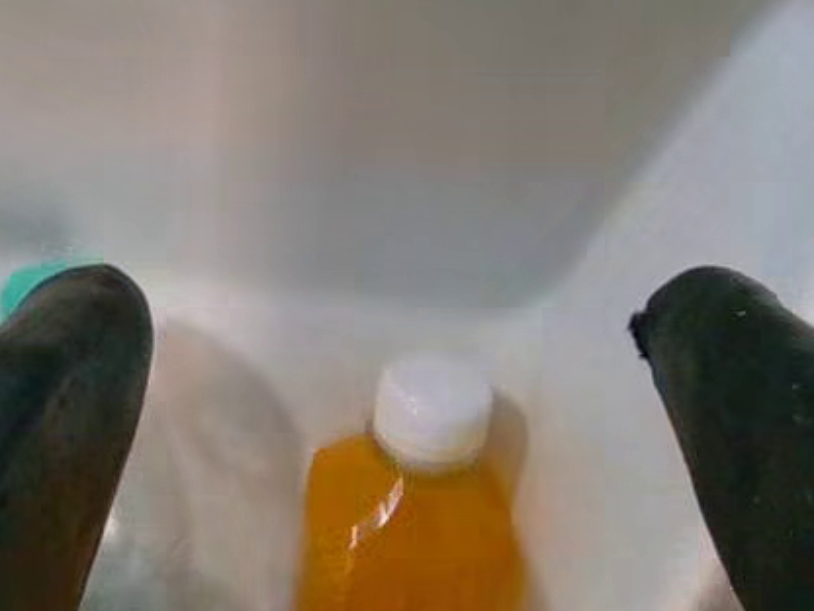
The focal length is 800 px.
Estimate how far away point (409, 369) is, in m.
0.210
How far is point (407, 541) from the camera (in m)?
0.212
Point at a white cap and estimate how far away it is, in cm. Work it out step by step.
Pixel: (435, 402)
Edge pixels: (425, 467), (440, 354)
Size in the image = √((440 − 425)² + (467 − 354)²) = 114 px
Actual size ≈ 3.0 cm
Distance from the camera = focal length × actual size ÷ size in the image = 800 × 3.0 ÷ 114 = 21.1 cm
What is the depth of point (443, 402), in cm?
20.6
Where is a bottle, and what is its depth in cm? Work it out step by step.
Pixel: (413, 564)
Edge pixels: (304, 542), (521, 571)
Size in the image = √((521 − 304)² + (571 − 542)²) = 219 px
Actual size ≈ 6.1 cm
Distance from the camera = focal length × actual size ÷ size in the image = 800 × 6.1 ÷ 219 = 22.3 cm
